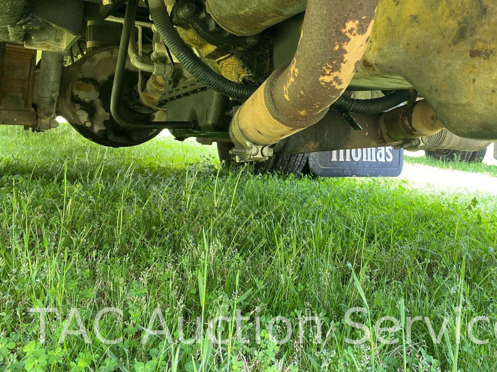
the hydraulic line seen at (120,80) / the metal bracket seen at (251,153) distance (m): 0.7
the mud flap seen at (357,162) size along longest axis (m): 0.5
farther object (the metal bracket seen at (251,153) | the mud flap seen at (357,162)): mud flap
